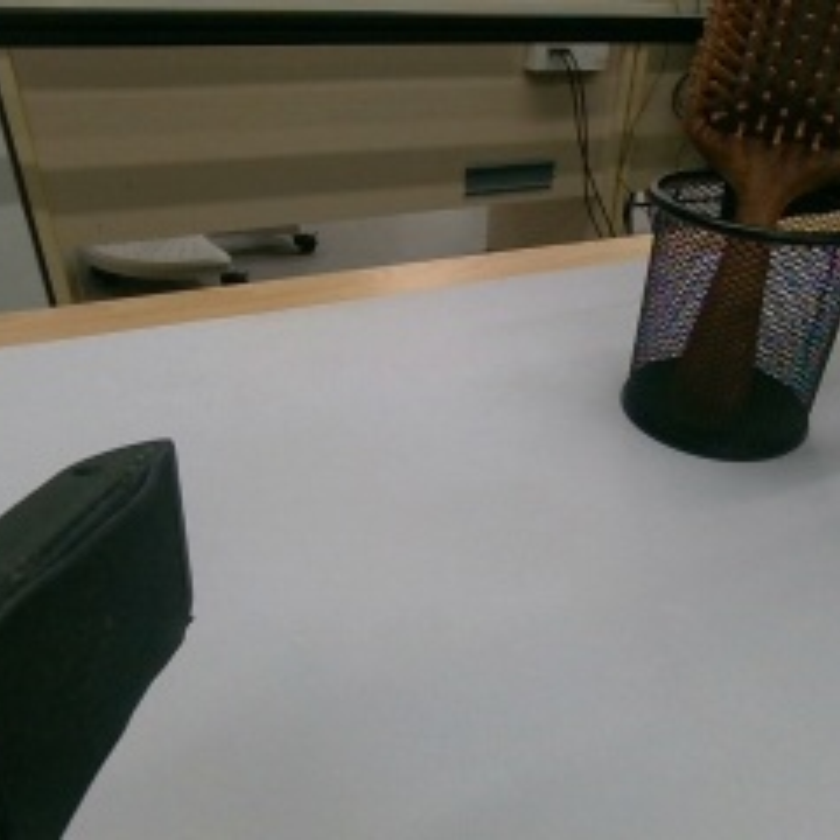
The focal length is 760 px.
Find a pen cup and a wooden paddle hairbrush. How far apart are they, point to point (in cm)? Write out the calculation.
Pen cup: at (747, 285), depth ≈ 27.6 cm
Wooden paddle hairbrush: at (796, 75), depth ≈ 30.1 cm
Offset in the image plane ≈ 9.3 cm
Depth offset = 30.1 - 27.6 = 2.5 cm
Straight-line distance = √(offset in the image plane² + depth offset²) = √(9.3² + 2.5²) = 9.6 cm
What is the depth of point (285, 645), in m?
0.222
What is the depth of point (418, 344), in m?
0.394
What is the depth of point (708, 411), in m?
0.309
